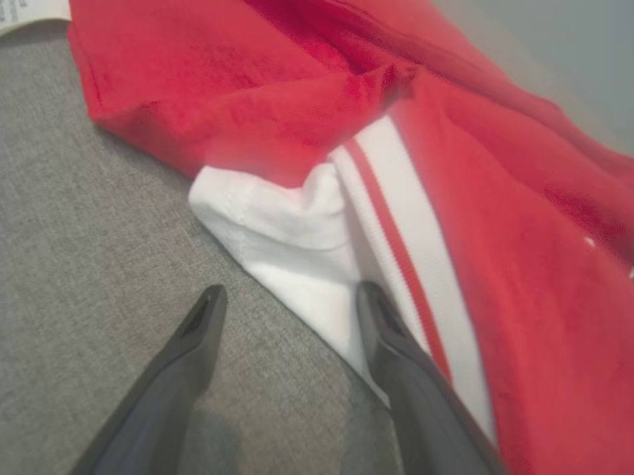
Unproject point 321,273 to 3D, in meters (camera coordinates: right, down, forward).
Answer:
(0.001, 0.011, 0.097)

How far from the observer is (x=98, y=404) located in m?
0.070

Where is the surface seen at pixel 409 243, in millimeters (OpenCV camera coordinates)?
(25, 2, 93)

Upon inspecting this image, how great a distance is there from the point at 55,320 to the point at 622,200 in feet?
0.606

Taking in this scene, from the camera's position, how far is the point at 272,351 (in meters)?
0.087

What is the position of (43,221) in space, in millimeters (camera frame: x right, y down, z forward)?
(-79, -5, 87)

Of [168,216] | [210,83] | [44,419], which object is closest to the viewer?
[44,419]

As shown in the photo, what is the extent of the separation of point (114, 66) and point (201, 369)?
0.108 m

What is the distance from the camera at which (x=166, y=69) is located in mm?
116

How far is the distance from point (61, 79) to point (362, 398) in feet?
0.484

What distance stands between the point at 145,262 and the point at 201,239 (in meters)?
0.017

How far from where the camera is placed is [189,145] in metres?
0.091

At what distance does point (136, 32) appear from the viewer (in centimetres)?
12.1

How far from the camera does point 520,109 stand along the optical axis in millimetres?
130

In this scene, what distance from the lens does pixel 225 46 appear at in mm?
125

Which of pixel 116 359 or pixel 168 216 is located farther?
pixel 168 216

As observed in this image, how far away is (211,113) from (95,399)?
0.080 m

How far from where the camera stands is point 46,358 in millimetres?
72

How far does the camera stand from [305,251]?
0.305 ft

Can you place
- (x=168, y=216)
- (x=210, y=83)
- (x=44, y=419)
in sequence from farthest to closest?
1. (x=210, y=83)
2. (x=168, y=216)
3. (x=44, y=419)

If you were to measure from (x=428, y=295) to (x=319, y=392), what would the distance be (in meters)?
0.040

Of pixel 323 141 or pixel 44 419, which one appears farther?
pixel 323 141

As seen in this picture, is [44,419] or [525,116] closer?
[44,419]
